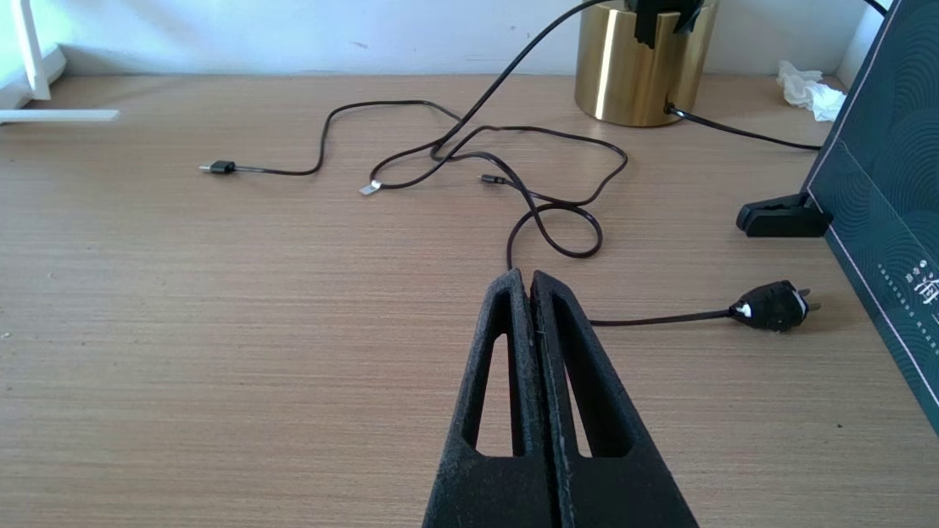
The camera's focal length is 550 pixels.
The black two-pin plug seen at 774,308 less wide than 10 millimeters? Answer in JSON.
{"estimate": false}
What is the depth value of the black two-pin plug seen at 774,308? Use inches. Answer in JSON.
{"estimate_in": 13.4}
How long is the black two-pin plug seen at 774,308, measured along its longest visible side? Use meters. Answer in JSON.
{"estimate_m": 0.045}
